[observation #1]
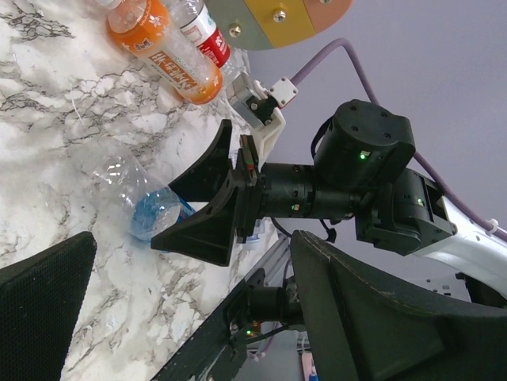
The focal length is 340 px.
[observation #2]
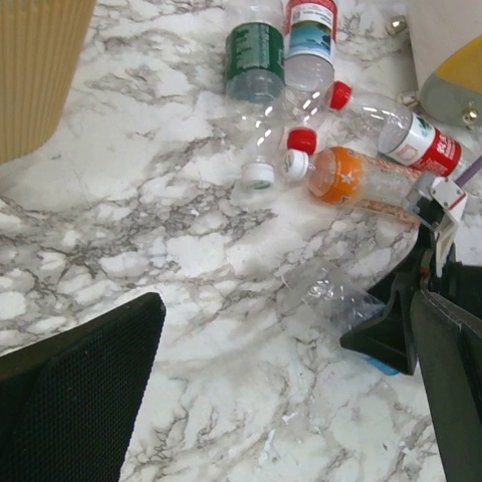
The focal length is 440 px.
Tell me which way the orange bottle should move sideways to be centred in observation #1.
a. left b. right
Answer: b
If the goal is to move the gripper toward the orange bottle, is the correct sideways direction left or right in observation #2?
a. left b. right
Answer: b
